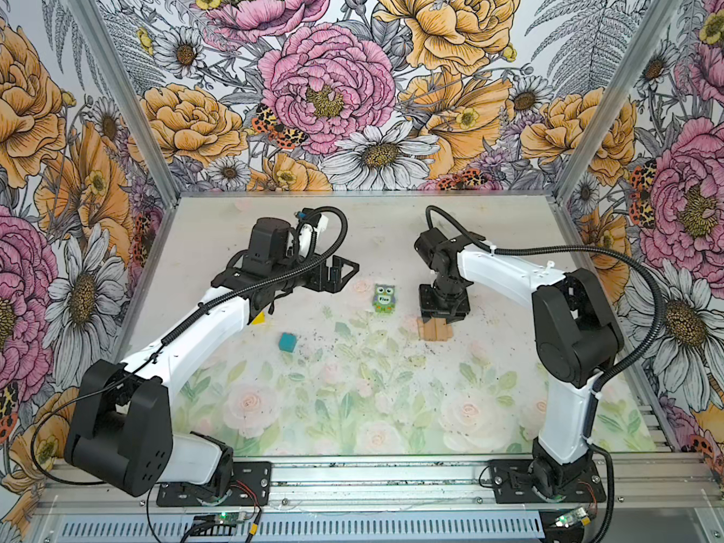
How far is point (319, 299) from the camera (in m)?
1.00
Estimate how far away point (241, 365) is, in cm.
90.4
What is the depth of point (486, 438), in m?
0.81
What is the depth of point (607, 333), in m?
0.54
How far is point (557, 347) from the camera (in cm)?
52.5
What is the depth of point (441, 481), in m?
0.77
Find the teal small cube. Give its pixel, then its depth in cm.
(287, 341), 94.1 cm
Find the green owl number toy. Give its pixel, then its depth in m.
(383, 297), 0.996 m
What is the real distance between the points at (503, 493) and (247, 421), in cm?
50.2
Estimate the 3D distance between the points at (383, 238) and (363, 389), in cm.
41.9
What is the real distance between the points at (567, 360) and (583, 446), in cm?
22.1
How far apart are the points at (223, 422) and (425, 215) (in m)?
0.59
